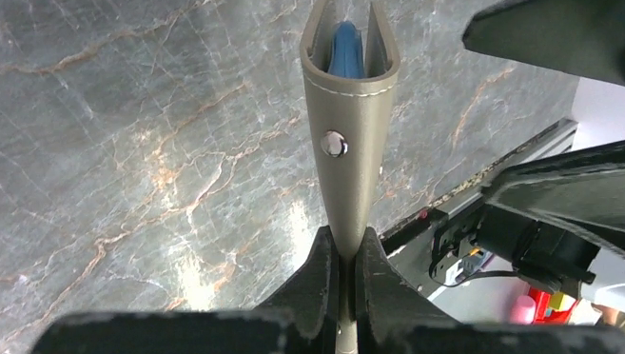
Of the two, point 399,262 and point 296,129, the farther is point 399,262.
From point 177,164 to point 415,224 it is 278 mm.
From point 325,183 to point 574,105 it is 679 mm.
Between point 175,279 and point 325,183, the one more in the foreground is point 325,183.
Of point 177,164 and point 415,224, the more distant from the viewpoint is point 415,224.
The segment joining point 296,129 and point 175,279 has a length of 121 mm.
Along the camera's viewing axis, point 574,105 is 625 mm out.
